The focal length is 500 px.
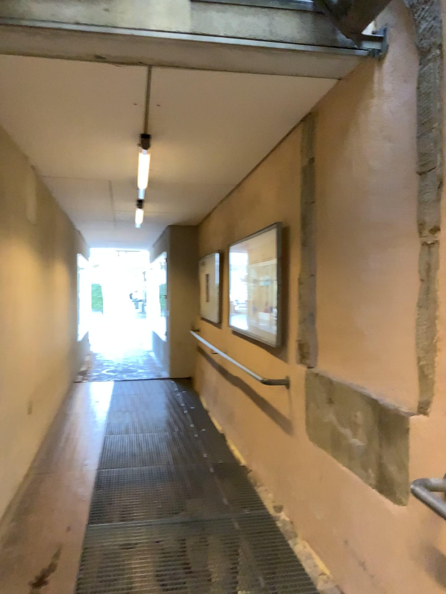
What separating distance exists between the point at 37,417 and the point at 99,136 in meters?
2.44

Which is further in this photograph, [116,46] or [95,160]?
[95,160]

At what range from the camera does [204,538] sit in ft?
9.77

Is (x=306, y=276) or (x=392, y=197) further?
(x=306, y=276)

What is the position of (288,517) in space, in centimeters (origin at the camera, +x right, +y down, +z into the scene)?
(41, 144, 321)

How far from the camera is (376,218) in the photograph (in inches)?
89.5

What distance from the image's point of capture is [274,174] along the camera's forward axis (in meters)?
3.81

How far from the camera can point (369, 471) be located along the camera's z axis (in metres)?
2.22

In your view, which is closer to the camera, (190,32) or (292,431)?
(190,32)

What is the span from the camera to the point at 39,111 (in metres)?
2.97

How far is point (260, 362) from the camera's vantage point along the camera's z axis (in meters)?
4.03

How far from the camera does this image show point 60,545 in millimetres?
2896

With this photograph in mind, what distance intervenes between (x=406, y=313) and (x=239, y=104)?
157 cm

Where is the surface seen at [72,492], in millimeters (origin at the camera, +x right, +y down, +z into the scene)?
(-1110, 1439, 3633)

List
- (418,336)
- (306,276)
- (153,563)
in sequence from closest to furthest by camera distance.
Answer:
(418,336), (153,563), (306,276)

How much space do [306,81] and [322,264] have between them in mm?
1007

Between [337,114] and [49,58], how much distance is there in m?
1.48

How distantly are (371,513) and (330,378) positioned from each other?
0.78 metres

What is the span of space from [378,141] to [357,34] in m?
0.47

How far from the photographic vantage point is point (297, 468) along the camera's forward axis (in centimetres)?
316

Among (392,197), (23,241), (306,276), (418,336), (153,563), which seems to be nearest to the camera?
(418,336)

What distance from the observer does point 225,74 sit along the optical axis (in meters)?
2.44

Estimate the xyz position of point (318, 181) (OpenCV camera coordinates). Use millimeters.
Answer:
(568, -689, 2994)
